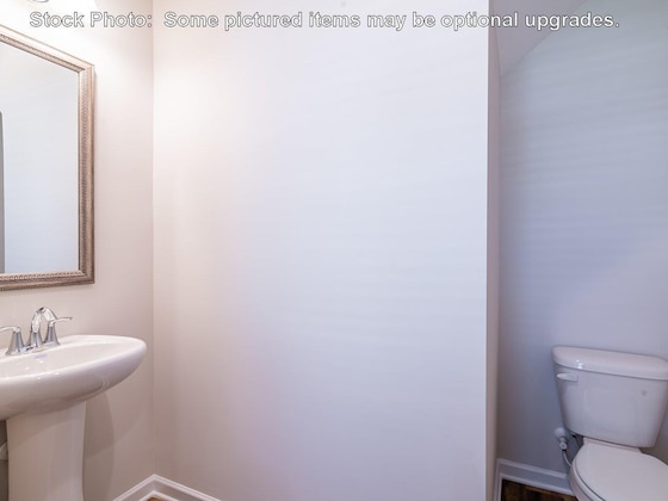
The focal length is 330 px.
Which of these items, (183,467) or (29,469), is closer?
(29,469)

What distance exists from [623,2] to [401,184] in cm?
155

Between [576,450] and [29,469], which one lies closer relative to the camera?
[29,469]

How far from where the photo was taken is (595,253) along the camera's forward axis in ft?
5.12

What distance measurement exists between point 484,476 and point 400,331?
51 centimetres

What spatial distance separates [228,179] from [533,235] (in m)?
1.55

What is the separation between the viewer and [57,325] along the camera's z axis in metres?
1.34

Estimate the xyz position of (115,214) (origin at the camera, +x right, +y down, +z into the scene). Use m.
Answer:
(-1.00, -0.17, 1.51)

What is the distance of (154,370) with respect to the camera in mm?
1680

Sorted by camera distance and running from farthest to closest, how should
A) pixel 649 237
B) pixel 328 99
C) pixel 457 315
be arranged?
pixel 649 237 > pixel 328 99 > pixel 457 315

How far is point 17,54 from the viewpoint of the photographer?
123 centimetres

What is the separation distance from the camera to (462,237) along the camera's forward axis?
1026 millimetres

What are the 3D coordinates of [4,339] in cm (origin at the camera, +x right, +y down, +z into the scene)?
(-119, 32, 121)

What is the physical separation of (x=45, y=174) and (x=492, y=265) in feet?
5.72

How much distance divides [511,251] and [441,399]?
103cm

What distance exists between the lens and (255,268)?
1406mm

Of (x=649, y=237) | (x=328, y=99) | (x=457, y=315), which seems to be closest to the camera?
(x=457, y=315)

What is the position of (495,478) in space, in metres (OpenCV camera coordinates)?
(0.77, 1.09, 1.53)

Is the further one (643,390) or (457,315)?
(643,390)

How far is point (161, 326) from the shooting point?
1.66m

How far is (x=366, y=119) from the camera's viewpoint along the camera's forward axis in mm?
1169

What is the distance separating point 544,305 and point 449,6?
144cm

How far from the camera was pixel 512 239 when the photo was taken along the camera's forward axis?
5.68ft
